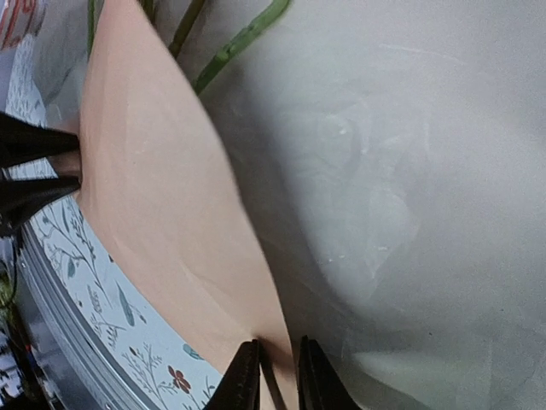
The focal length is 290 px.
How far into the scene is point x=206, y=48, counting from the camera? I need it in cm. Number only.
10.4

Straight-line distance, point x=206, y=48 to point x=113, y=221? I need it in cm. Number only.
10.7

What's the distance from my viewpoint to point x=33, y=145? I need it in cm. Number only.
15.3

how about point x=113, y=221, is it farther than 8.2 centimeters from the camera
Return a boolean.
true

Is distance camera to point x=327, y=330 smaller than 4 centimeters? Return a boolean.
false

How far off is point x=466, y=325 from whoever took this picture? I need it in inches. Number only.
2.7

